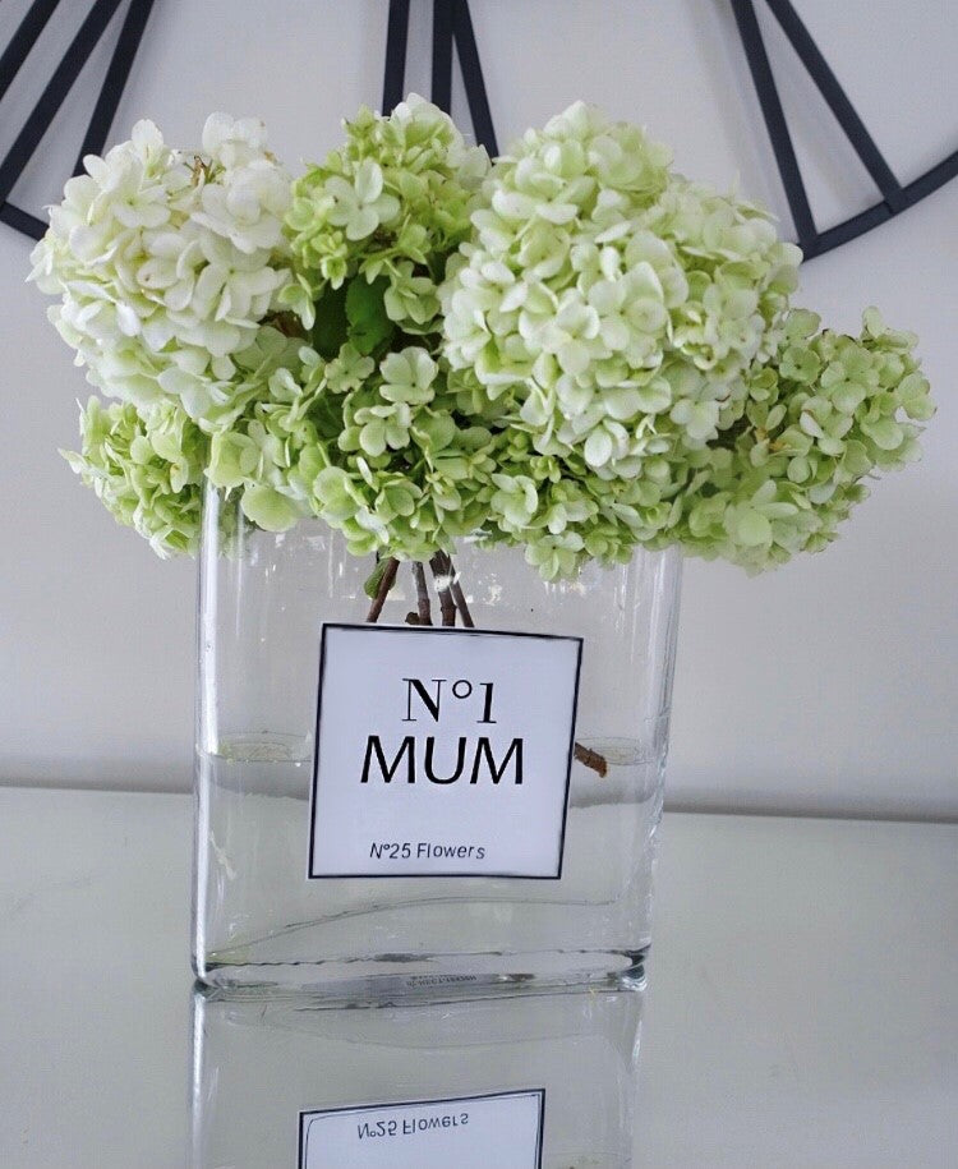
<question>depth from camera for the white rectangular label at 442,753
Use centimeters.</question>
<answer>62.5 cm</answer>
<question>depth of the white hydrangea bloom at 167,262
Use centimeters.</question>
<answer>52.9 cm</answer>
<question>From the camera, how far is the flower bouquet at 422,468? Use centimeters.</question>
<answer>56.6 cm</answer>
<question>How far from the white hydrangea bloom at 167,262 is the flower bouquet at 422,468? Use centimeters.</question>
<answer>9.8 cm</answer>
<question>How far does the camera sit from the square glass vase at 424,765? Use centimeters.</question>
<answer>62.5 cm</answer>
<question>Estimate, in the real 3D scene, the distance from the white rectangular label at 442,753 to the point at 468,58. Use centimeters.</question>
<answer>37.4 cm</answer>
